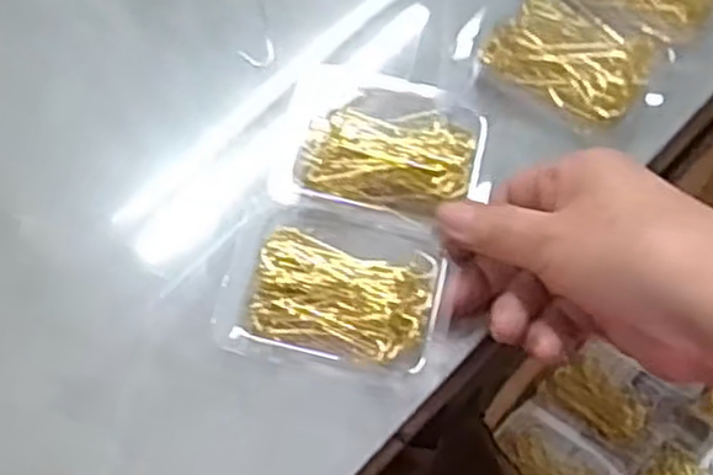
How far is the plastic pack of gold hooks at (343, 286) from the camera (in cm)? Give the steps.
Edge pixels: (229, 266), (441, 308)
Real size ~ 9.0 cm
Size in pixels = sqrt((441 - 229)**2 + (308 - 266)**2) = 216 px
Focal length ~ 850 px
Distance = focal length * real size / size in pixels = 850 * 9.0 / 216 = 35.4 cm
